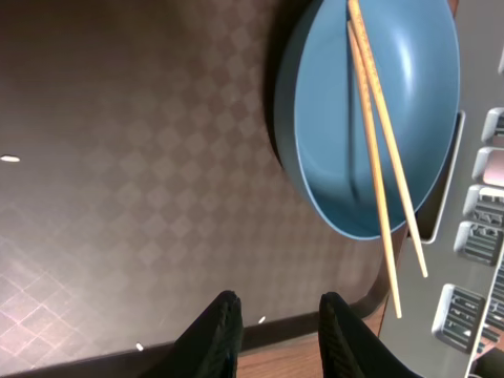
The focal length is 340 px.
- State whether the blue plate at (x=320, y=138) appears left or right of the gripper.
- Going by the photo, right.
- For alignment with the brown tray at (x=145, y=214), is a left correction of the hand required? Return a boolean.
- true
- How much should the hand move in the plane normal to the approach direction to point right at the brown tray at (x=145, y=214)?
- It's 7.7 centimeters to the left and 2.9 centimeters down.
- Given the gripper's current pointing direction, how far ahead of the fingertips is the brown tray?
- It's 10.3 centimeters.
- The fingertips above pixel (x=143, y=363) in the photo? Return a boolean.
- True.
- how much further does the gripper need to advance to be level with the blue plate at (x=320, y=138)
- 19.5 centimeters ahead.
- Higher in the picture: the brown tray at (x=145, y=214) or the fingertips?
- In the picture, the brown tray at (x=145, y=214) appears higher than the fingertips.
